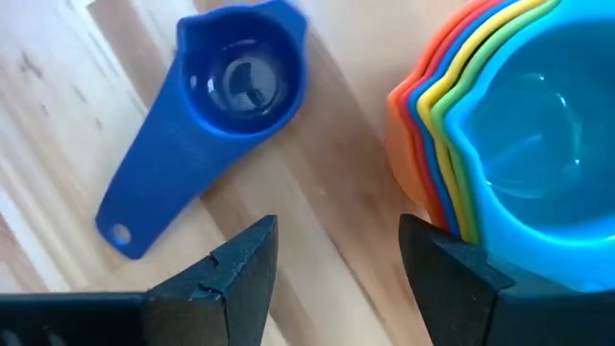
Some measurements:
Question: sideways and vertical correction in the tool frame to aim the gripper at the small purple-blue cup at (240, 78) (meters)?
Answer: 0.043 left; 0.047 up

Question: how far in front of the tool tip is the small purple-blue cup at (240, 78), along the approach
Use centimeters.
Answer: 5.0

